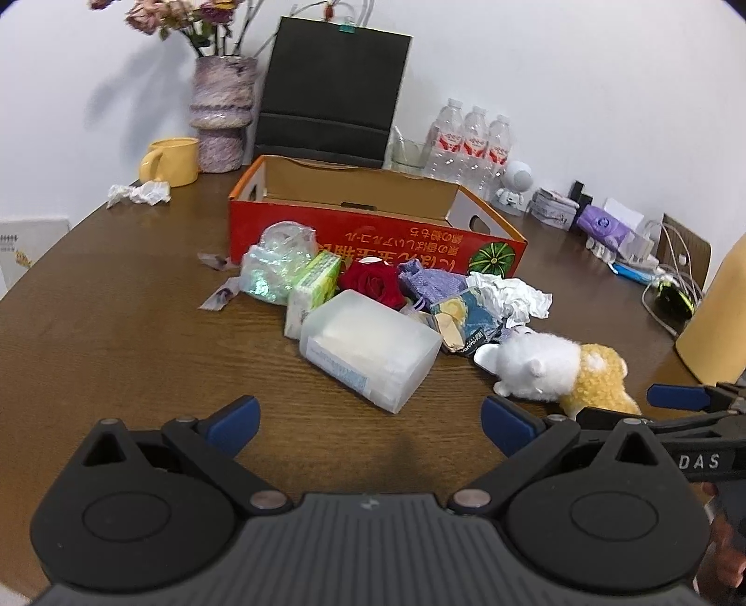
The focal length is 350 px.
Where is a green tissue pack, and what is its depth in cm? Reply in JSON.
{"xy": [313, 289], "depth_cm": 24.4}
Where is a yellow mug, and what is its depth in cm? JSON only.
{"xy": [170, 161], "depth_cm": 47.3}
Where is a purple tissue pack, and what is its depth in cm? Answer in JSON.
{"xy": [606, 229], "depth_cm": 64.4}
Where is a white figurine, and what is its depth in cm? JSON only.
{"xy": [513, 187], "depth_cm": 74.4}
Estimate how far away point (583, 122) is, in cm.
69.3
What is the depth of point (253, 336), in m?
0.259
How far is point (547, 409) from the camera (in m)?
0.253
